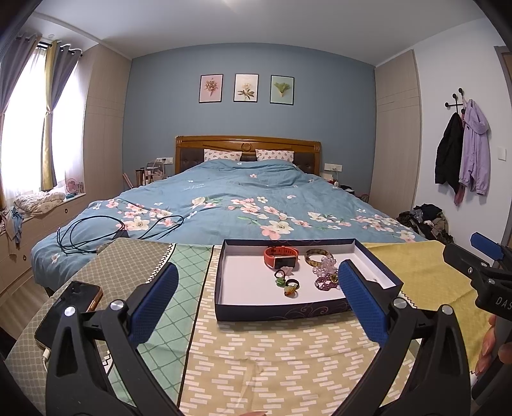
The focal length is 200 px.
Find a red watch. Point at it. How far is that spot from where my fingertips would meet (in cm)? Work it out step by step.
Where the fingertips would meet: pixel (257, 257), depth ~ 13.1 cm
Red watch: pixel (272, 260), depth ~ 34.8 cm
Forward = object depth - fingertip depth = 34.8 - 13.1 = 21.7 cm
Right of the fingertips ~ 2.8 cm
Down from the fingertips ~ 6.3 cm
Straight-line distance = sqrt(forward**2 + right**2 + down**2) = sqrt(21.7**2 + 2.8**2 + 6.3**2) = 22.8 cm
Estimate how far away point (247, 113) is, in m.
2.266
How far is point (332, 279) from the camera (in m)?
0.315
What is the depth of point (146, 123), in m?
2.254
